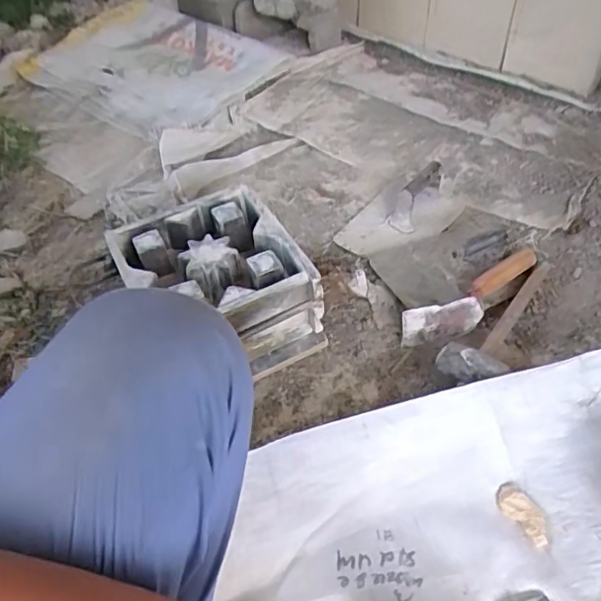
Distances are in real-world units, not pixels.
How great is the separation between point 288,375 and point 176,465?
1.576 feet

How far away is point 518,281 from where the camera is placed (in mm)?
886

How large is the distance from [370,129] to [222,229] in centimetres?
56.3

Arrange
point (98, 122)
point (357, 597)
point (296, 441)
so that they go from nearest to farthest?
1. point (357, 597)
2. point (296, 441)
3. point (98, 122)

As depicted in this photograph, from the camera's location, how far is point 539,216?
100.1 cm

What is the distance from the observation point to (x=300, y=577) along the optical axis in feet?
2.06

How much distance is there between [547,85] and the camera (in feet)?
4.41

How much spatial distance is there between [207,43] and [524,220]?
36.09 inches

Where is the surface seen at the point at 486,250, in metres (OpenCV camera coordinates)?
(0.304, -0.082, 0.935)

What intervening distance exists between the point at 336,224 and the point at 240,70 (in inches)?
24.10

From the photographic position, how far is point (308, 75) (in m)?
1.41

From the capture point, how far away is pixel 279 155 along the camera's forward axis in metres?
1.16

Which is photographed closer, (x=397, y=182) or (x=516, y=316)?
(x=516, y=316)

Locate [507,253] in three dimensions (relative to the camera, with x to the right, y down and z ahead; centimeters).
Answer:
(34.3, -7.8, 94.8)

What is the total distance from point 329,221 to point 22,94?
78.5 cm

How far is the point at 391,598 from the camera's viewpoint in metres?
0.61

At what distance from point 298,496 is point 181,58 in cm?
121.3

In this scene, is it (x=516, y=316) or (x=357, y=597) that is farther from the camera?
(x=516, y=316)

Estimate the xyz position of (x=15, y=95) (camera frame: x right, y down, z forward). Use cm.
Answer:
(-63.5, -45.7, 127.5)

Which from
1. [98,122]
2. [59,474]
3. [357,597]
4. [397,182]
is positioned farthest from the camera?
[98,122]

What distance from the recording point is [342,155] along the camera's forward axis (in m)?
1.19

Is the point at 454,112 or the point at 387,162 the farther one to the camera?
the point at 454,112

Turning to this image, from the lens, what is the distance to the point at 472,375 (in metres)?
0.73
